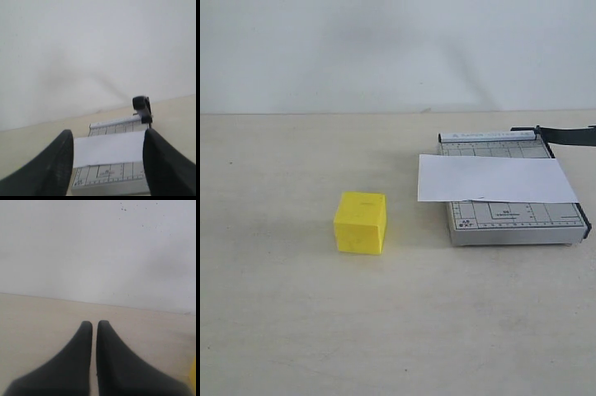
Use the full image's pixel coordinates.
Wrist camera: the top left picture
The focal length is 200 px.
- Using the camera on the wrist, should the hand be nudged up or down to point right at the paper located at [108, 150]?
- down
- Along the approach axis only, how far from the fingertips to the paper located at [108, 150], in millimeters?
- ~318 mm
